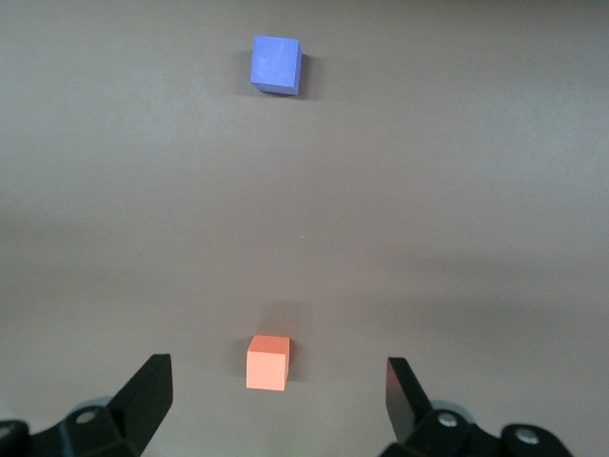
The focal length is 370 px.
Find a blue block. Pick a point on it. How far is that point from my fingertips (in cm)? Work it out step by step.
Where the fingertips would meet: pixel (282, 364), depth ≈ 16.4 cm
Blue block: pixel (276, 56), depth ≈ 48.8 cm
Ahead = object depth - fingertip depth = 48.8 - 16.4 = 32.4 cm
Right of the fingertips ≈ -3.0 cm
Down from the fingertips ≈ -29.0 cm
Total distance = sqrt(ahead^2 + right^2 + down^2) = sqrt(32.4^2 + (-3.0)^2 + (-29.0)^2) = 43.6 cm
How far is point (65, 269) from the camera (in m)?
0.624
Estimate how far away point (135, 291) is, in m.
0.624
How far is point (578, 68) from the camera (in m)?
0.522
